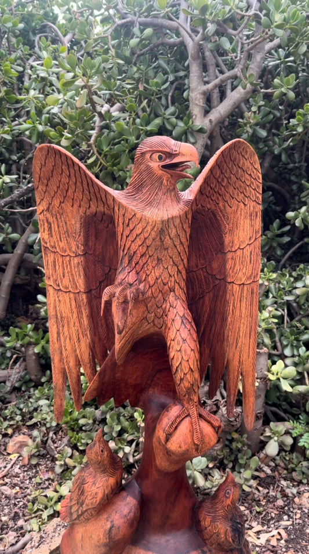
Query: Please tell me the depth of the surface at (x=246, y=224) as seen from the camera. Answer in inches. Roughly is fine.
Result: About 40 in.
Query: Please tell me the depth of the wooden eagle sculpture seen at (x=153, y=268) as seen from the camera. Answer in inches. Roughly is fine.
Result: About 37 in.
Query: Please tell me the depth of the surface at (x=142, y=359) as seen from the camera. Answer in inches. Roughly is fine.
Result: About 42 in.
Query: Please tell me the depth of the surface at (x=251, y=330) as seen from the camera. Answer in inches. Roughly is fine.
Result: About 42 in.
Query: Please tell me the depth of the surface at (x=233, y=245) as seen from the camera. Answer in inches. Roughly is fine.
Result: About 40 in.
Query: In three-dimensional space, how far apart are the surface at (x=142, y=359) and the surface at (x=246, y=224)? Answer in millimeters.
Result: About 352 mm.
